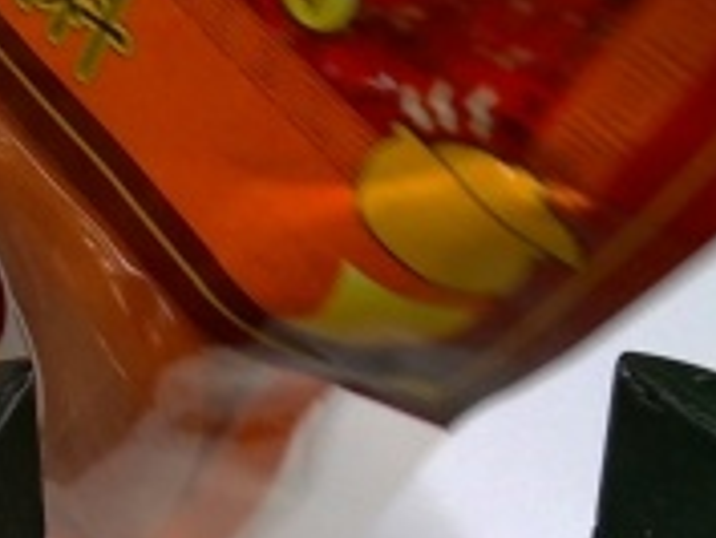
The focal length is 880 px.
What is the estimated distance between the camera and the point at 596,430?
352 mm

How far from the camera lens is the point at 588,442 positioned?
1.134ft

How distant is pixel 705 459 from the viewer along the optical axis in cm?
8.6

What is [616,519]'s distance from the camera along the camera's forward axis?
0.341ft

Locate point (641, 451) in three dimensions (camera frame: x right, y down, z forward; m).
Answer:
(0.030, 0.020, 0.097)

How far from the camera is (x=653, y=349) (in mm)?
398

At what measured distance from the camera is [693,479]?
0.088 meters

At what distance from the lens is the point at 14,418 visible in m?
0.085

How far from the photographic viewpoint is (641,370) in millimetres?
99

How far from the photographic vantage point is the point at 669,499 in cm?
9.2
